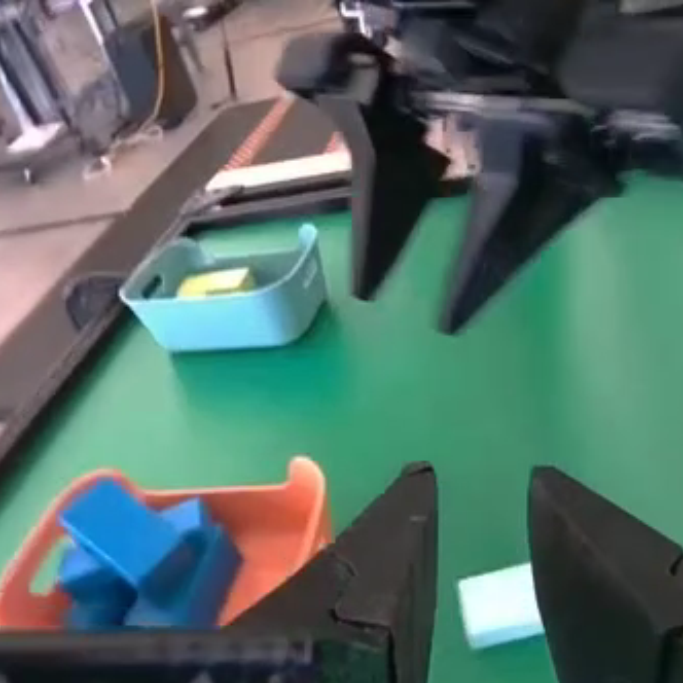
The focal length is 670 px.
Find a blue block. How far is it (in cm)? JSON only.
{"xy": [114, 525], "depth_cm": 32.0}
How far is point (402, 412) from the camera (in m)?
0.44
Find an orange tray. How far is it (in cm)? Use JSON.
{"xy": [274, 515], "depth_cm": 36.8}
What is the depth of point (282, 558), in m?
0.36
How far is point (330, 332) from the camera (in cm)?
53.4
